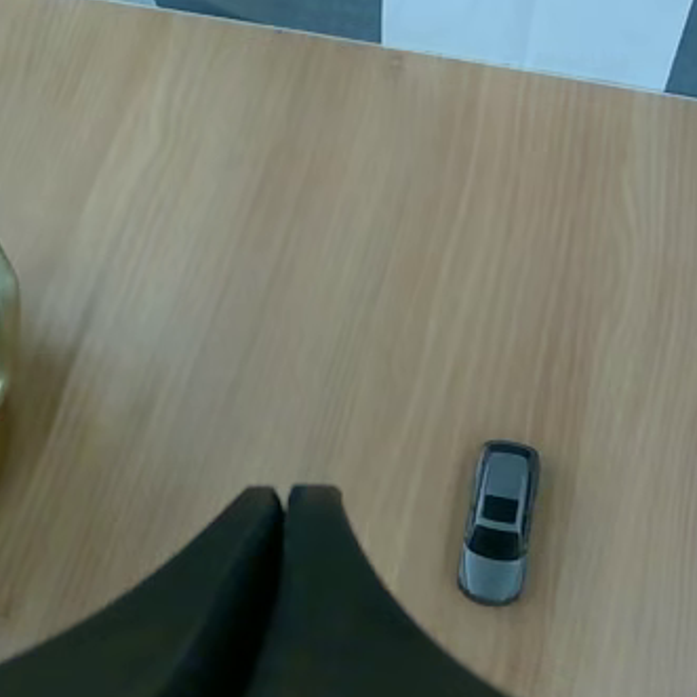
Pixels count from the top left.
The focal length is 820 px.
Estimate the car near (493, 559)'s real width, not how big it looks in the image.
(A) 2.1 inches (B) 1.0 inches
(B)
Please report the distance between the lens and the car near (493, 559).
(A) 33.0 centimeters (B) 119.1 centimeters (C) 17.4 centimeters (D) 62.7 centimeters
(A)
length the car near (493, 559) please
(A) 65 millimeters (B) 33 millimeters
(A)
